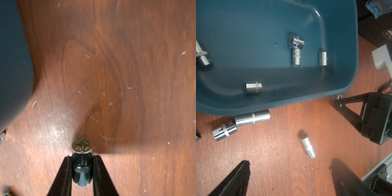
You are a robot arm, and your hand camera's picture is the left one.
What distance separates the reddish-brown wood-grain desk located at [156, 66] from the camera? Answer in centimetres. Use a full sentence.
The reddish-brown wood-grain desk located at [156, 66] appears at a camera distance of 8.4 cm.
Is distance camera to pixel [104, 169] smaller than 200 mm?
yes
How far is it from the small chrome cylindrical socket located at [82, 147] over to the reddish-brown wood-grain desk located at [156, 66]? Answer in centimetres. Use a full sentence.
The estimated distance from the reddish-brown wood-grain desk located at [156, 66] to the small chrome cylindrical socket located at [82, 147] is 7.6 cm.
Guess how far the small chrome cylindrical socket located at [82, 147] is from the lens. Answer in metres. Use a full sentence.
The small chrome cylindrical socket located at [82, 147] appears at a camera distance of 0.090 m.
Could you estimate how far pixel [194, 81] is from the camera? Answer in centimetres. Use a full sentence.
In this image, the depth of pixel [194, 81] is roughly 8.8 cm.
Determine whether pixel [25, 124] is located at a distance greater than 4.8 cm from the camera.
yes
